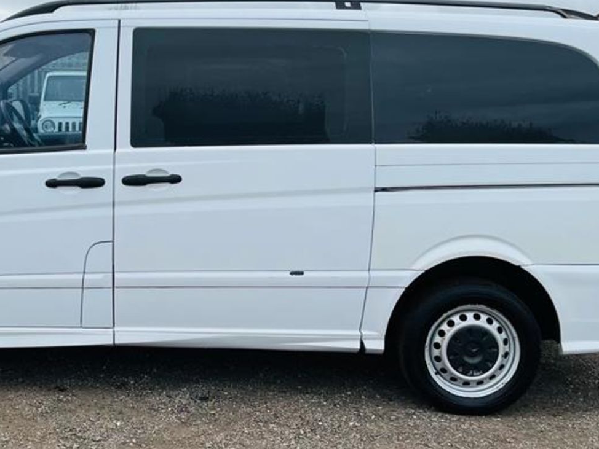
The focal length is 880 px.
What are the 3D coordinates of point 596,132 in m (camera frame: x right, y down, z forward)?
(1.43, -0.45, 4.47)

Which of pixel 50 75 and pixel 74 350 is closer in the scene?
pixel 50 75

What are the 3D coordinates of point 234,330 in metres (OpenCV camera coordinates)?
(-0.33, 0.53, 4.41)

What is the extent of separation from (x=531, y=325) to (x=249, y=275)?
1.40 meters

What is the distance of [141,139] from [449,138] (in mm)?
1511

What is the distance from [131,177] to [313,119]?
36.8 inches

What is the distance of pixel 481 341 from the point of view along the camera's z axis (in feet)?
15.0

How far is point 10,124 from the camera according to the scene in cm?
422

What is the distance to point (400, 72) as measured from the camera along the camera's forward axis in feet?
14.4

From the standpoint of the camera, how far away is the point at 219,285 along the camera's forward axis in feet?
14.2

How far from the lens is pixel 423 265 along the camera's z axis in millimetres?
4428

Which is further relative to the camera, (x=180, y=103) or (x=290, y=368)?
(x=290, y=368)

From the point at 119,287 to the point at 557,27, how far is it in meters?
2.52

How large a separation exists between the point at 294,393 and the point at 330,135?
4.64ft

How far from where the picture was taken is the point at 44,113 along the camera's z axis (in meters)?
4.25

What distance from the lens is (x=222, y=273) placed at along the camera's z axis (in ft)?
14.2

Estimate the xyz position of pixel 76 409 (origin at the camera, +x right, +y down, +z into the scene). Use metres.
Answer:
(-1.11, 0.92, 4.33)

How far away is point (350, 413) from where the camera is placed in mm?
4531

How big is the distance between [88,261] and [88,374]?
0.86m

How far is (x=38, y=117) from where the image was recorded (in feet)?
13.9
